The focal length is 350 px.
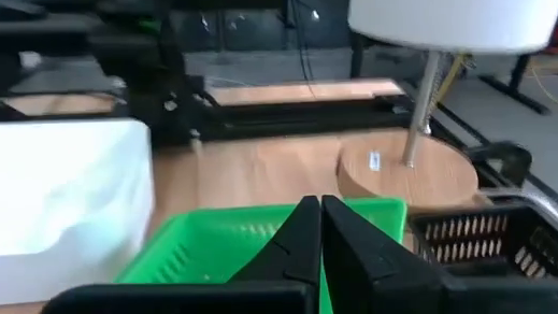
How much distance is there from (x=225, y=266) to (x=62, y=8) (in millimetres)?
847

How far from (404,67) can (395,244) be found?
3439 millimetres

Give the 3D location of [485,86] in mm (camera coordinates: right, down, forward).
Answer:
(1793, -612, 2945)

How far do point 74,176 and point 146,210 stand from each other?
9.0cm

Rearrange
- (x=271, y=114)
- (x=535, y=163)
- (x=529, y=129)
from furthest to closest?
1. (x=529, y=129)
2. (x=535, y=163)
3. (x=271, y=114)

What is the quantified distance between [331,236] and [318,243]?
1.3 centimetres

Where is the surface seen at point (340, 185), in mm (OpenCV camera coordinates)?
(65, 30, 368)

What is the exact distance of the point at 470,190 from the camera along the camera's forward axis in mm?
328

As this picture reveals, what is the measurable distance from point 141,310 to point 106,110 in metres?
0.547

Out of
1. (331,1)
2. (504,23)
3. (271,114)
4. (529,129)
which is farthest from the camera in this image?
(331,1)

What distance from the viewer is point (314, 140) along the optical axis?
1.520 feet

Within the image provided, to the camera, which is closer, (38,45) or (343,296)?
(343,296)

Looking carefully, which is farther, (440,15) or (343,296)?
(440,15)

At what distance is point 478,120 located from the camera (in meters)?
2.417

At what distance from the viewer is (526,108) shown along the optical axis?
2.587 meters

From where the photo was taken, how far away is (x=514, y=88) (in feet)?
9.072

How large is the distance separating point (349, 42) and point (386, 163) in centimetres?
316.8

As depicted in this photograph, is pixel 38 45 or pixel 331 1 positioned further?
pixel 331 1

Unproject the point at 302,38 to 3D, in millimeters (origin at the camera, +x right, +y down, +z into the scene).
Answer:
(225, -1115, 3240)

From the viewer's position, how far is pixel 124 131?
331mm

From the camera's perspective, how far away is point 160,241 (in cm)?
22.7

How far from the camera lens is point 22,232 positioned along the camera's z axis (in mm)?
319

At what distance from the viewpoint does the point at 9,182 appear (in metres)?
0.338
